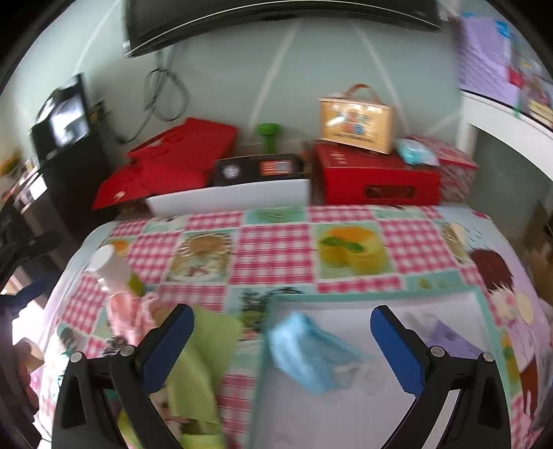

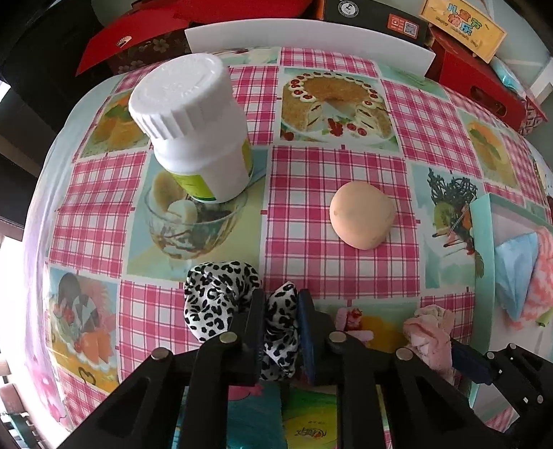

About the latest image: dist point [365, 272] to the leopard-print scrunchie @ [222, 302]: 10.1 cm
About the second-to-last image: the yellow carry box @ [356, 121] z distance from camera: 47.0 cm
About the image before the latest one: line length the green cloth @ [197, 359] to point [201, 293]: 11.7 cm
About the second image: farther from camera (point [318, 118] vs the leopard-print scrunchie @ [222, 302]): point [318, 118]
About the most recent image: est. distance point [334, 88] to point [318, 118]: 5.4 cm
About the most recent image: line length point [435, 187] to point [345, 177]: 9.4 cm
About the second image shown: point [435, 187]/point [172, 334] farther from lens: point [435, 187]
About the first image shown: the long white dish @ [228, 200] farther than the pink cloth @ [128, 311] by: 25.3 cm
